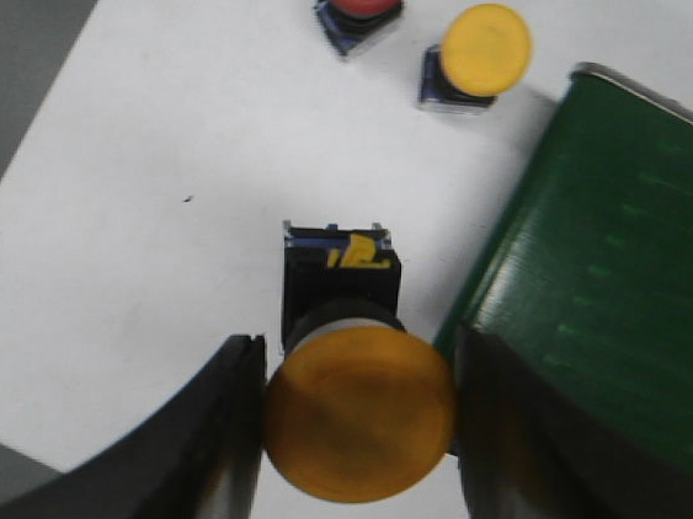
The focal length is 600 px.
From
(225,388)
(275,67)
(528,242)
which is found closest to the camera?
(225,388)

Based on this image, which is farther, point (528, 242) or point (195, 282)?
point (195, 282)

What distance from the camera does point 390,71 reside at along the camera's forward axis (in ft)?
1.067

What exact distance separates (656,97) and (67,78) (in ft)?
0.952

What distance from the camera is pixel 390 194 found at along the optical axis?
32.9cm

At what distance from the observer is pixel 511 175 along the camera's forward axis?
32.9cm

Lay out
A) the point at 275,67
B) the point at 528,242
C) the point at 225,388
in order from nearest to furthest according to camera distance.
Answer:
1. the point at 225,388
2. the point at 528,242
3. the point at 275,67

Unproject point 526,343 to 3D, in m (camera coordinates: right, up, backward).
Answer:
(0.079, -0.037, -0.264)

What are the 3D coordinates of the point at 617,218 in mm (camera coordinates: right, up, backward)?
(118, 18, -261)

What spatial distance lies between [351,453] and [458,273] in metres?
0.225

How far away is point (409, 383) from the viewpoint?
0.377ft

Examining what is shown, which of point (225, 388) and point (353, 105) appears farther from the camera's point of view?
point (353, 105)

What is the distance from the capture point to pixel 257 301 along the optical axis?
331 millimetres

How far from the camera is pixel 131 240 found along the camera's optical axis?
328mm

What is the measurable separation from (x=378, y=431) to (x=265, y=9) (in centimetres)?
27.0

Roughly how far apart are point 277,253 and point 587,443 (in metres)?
0.261

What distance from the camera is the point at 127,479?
7.1 centimetres

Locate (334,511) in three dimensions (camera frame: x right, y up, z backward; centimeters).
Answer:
(-0.7, -13.8, -34.0)

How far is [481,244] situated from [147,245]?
0.182 meters

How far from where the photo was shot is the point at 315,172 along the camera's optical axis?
1.076ft

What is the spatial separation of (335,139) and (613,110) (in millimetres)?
140

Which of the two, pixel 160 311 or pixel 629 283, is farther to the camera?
pixel 160 311

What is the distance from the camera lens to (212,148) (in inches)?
12.84
